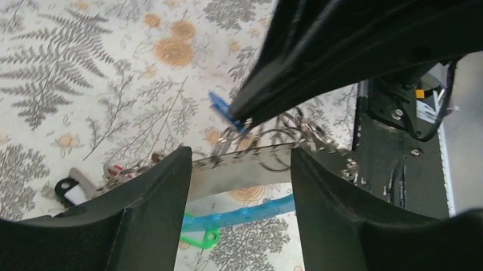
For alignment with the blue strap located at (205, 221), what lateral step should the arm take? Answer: 1.2 inches to the left.
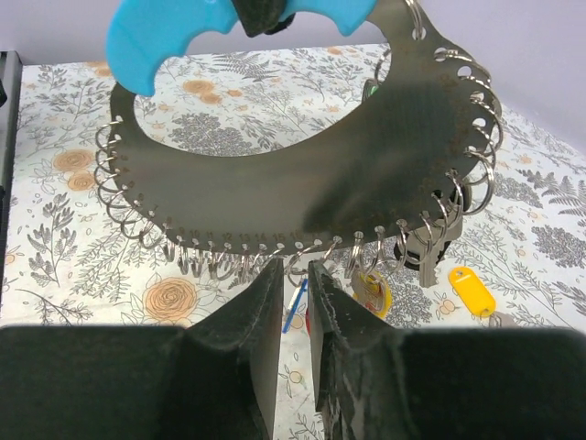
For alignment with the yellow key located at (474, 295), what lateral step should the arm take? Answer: 6.0 inches to the right.
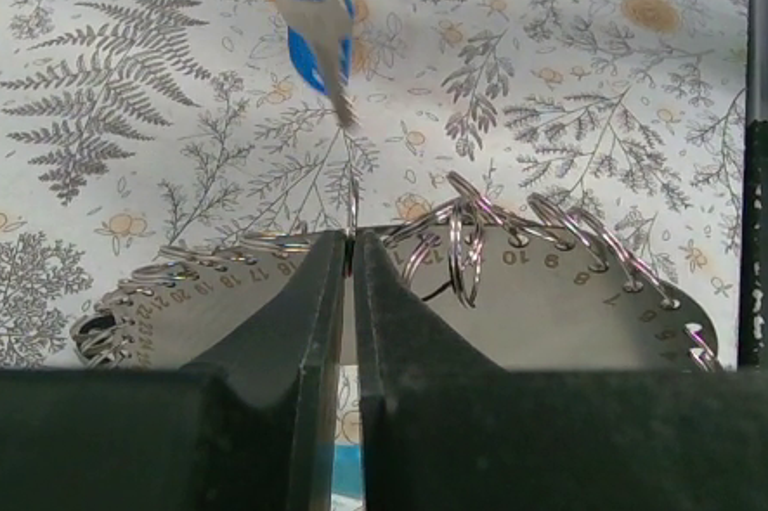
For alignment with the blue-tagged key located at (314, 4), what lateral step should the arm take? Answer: 0.3 inches to the left.
